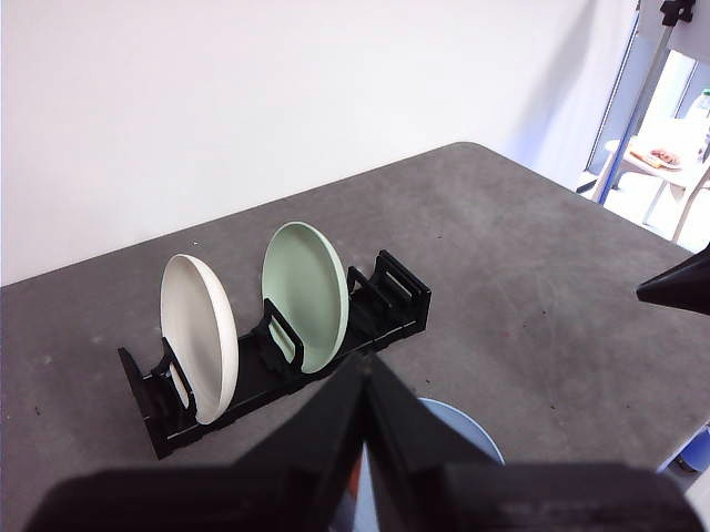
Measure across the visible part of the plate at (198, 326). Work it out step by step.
Actual size ≈ 18.6 cm
Opposite edges: (177, 255), (223, 411)
Size in the image = √((223 − 177)² + (411 − 255)²) = 163 px
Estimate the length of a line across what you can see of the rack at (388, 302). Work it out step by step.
Actual size ≈ 12.9 cm
Opposite edges: (265, 299), (299, 388)
Size in the image = √((299 − 265)² + (388 − 299)²) = 95 px
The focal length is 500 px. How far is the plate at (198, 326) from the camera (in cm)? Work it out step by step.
Distance = focal length × actual size / size in the image = 500 × 18.6 / 163 = 57.1 cm
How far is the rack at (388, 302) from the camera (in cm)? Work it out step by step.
Distance = focal length × actual size / size in the image = 500 × 12.9 / 95 = 67.9 cm
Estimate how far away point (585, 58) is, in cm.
138.5
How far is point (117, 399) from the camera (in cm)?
64.2
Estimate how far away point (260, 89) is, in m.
0.861
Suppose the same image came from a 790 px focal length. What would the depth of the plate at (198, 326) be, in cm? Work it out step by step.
Distance = focal length × actual size / size in the image = 790 × 18.6 / 163 = 90.1 cm
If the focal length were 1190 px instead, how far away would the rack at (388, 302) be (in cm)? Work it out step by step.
Distance = focal length × actual size / size in the image = 1190 × 12.9 / 95 = 161.6 cm
